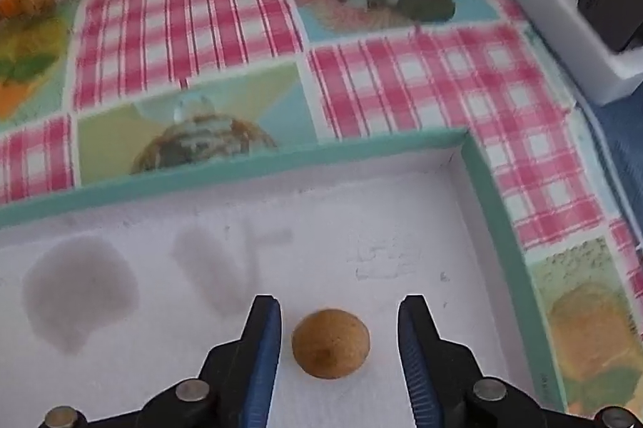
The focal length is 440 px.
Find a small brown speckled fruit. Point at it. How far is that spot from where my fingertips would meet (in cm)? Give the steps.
Where the fingertips would meet: at (339, 316), depth ~ 12.9 cm
Small brown speckled fruit: at (331, 342), depth ~ 13.9 cm
Forward = object depth - fingertip depth = 13.9 - 12.9 = 1.0 cm
Right of the fingertips ~ -0.2 cm
Down from the fingertips ~ 1.1 cm
Total distance = sqrt(forward**2 + right**2 + down**2) = sqrt(1.0**2 + (-0.2)**2 + 1.1**2) = 1.5 cm
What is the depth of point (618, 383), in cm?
15.7
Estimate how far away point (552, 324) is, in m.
0.167
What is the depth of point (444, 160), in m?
0.182
